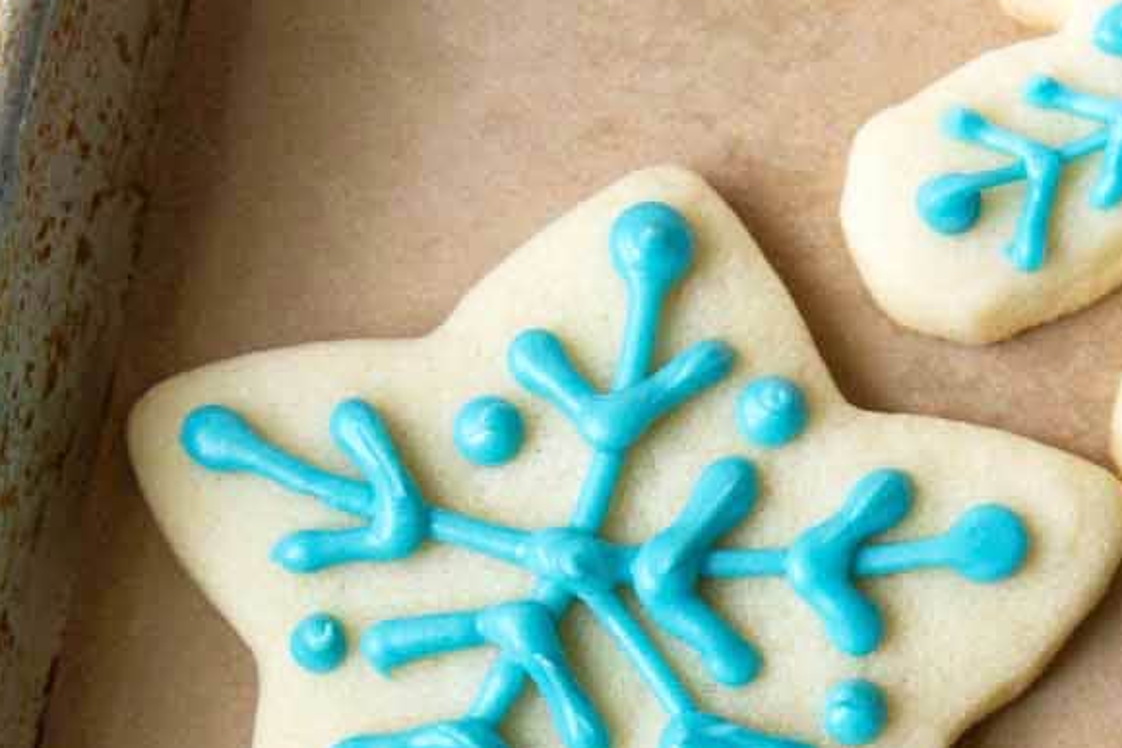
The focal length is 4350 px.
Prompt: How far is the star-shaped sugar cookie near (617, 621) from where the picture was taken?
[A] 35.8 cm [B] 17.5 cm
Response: A

